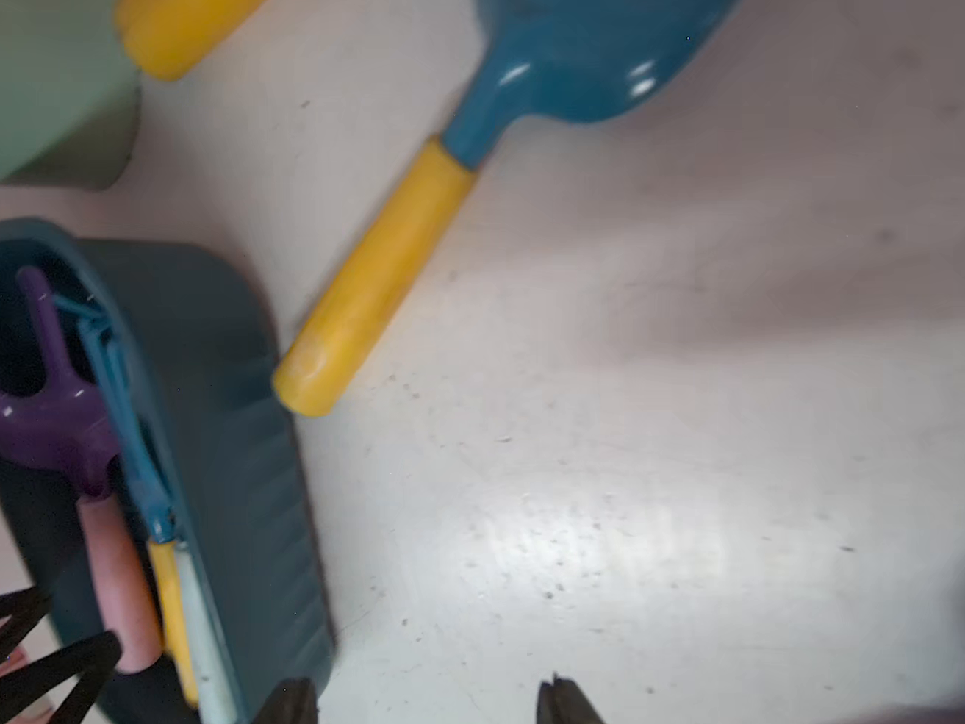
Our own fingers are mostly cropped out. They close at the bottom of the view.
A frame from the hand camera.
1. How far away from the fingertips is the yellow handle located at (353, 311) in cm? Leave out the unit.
11.3
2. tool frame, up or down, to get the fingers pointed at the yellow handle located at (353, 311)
up
